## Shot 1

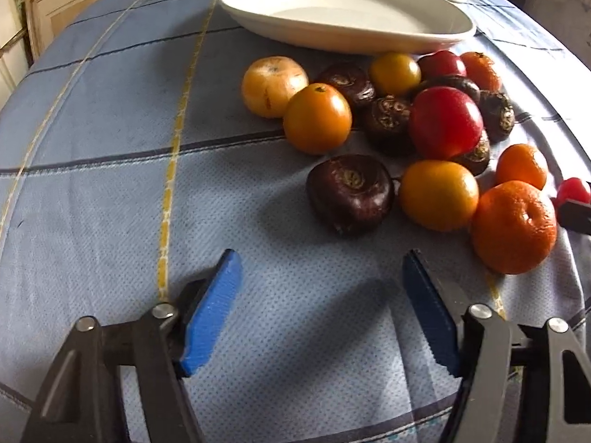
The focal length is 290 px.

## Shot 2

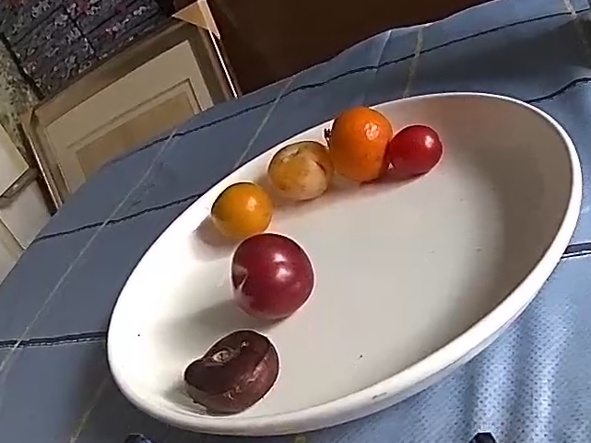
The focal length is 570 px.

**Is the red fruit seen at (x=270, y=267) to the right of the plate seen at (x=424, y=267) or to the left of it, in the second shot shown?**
left

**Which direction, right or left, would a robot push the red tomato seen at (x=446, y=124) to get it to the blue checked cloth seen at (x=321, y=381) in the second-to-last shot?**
left

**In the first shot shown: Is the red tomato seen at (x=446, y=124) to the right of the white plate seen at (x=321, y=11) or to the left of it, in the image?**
right

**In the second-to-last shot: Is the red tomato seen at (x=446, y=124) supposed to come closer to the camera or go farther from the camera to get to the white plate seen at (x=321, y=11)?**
farther

